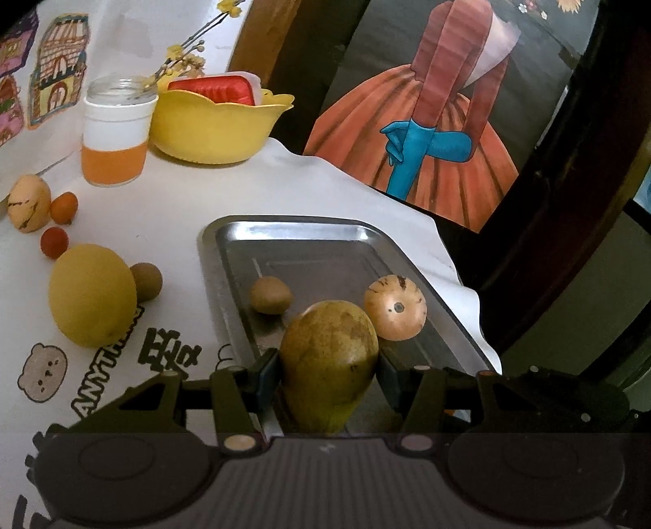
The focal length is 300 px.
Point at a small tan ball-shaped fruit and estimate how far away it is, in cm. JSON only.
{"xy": [394, 304], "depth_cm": 22.0}
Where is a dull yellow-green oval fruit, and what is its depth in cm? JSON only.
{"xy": [91, 283], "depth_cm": 11.9}
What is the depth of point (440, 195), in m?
0.806
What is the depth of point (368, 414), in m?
0.184
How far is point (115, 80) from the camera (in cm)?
20.6
